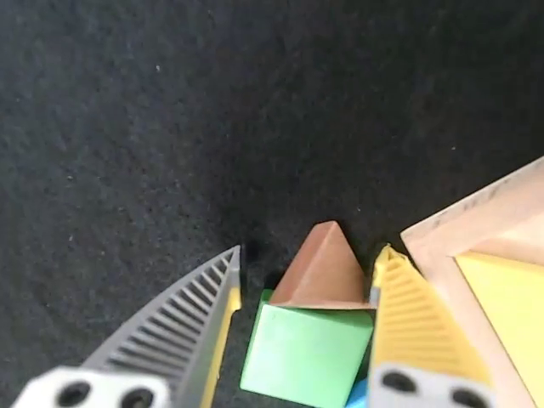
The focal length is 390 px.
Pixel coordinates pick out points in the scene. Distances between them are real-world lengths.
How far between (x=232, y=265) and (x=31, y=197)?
0.06 metres

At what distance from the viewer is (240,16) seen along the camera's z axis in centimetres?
9.0

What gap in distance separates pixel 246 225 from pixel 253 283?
0.02 meters

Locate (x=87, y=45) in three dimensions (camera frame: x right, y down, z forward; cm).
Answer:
(-4.3, -3.7, 9.4)

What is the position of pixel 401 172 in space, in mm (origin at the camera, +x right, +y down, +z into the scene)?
(36, -7, 101)

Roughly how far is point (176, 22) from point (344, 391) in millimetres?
115

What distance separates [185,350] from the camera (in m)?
0.09

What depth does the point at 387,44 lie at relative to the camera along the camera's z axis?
0.09m

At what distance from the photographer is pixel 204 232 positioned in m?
0.11

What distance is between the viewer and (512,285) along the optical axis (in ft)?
0.35

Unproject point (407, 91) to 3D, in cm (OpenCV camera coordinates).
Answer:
(3.5, -2.6, 9.4)

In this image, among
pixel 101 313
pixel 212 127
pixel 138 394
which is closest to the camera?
pixel 138 394

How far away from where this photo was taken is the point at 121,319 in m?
0.12

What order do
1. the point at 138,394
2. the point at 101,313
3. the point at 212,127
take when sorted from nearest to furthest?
the point at 138,394
the point at 212,127
the point at 101,313

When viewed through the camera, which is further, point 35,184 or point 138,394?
point 35,184

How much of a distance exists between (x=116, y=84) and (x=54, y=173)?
3.1 centimetres

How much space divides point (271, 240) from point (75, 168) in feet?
0.19

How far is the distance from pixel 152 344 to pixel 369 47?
0.08 meters

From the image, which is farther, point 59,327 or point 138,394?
point 59,327

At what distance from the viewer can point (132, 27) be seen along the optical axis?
0.09 m

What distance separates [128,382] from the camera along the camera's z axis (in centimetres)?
7.3

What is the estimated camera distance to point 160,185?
106mm
